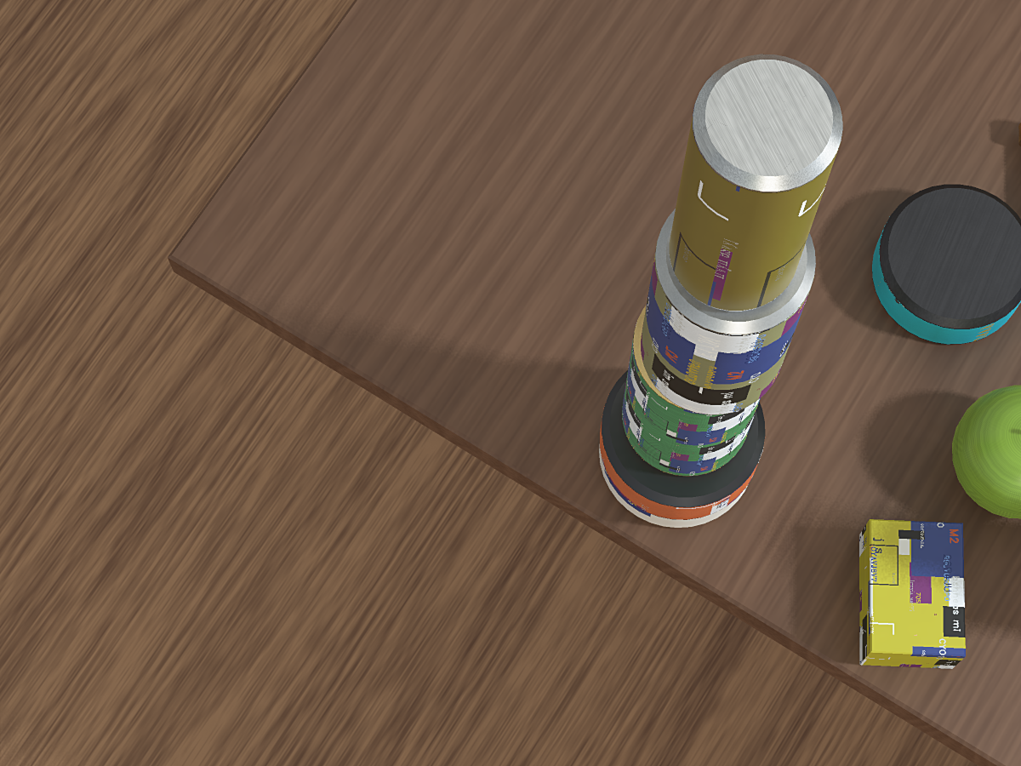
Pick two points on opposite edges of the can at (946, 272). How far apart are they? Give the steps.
True span ≈ 8.9 cm
Endpoints: (946, 184), (946, 344)
Apparent span = 344 - 184 = 160 px
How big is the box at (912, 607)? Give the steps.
True span ≈ 7.6 cm
Endpoints: (912, 521), (912, 666)
Apparent span = 666 - 521 = 145 px
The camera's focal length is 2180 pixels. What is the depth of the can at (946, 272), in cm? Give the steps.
Depth = focal length · true span / apparent span = 2180 · 8.9 / 160 = 121.3 cm
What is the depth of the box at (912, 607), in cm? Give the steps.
Depth = focal length · true span / apparent span = 2180 · 7.6 / 145 = 114.3 cm
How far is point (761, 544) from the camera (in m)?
1.18
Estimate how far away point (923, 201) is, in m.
1.20
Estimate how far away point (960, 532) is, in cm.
114.1
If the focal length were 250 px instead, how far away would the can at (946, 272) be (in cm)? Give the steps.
Depth = focal length · true span / apparent span = 250 · 8.9 / 160 = 13.9 cm
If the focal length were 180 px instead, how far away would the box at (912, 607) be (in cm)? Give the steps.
Depth = focal length · true span / apparent span = 180 · 7.6 / 145 = 9.4 cm
